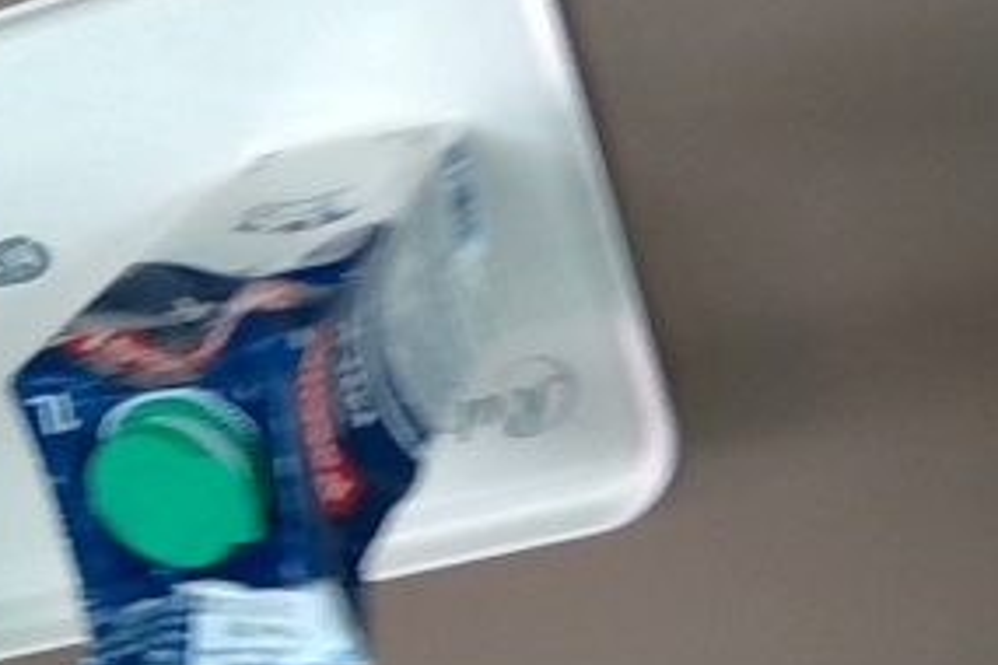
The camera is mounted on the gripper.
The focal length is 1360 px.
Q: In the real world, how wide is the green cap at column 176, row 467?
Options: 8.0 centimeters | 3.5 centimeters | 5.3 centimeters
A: 3.5 centimeters
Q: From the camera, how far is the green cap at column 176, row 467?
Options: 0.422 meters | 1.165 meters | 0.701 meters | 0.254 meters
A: 0.254 meters
